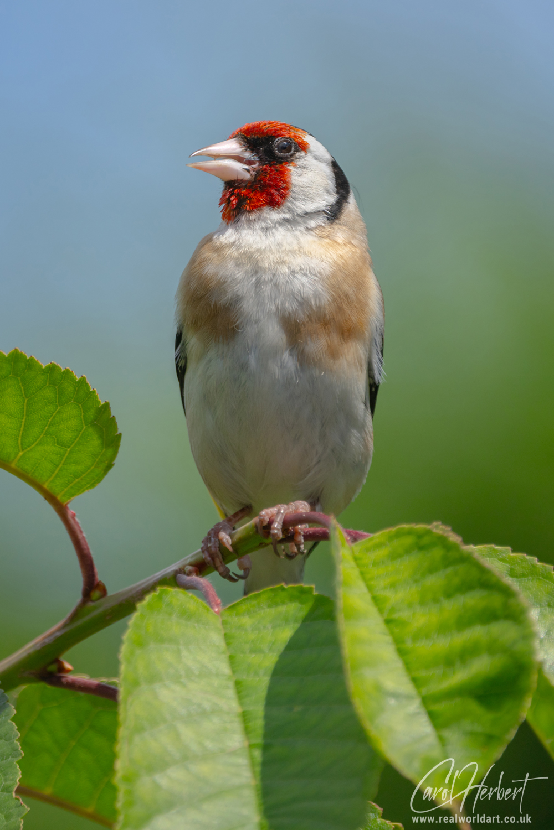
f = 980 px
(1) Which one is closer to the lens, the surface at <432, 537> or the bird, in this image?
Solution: the surface at <432, 537>
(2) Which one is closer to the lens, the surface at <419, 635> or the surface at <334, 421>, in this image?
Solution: the surface at <419, 635>
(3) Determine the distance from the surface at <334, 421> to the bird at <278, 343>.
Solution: ~0.021 meters
